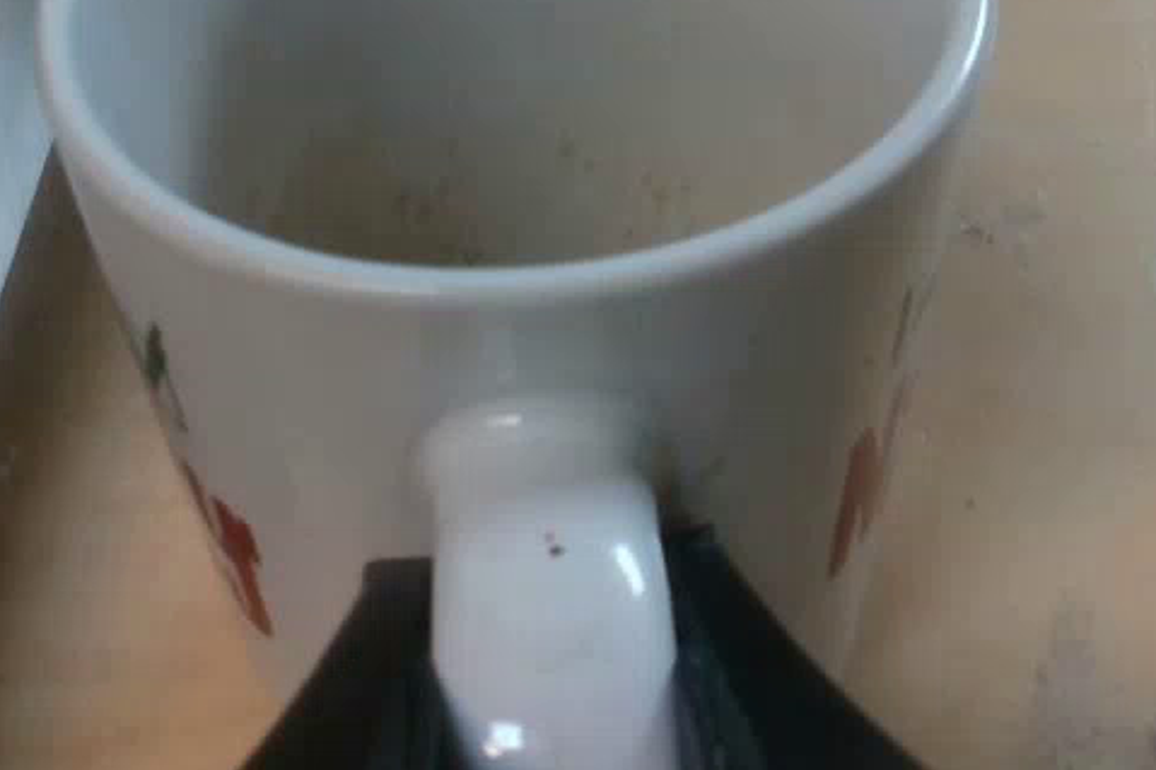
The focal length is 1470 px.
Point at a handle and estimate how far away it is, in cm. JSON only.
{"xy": [551, 604], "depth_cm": 9.4}
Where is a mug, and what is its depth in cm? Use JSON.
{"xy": [512, 85], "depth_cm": 18.0}
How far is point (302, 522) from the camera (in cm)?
12.8
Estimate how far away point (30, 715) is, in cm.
20.7
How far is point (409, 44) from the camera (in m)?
0.173
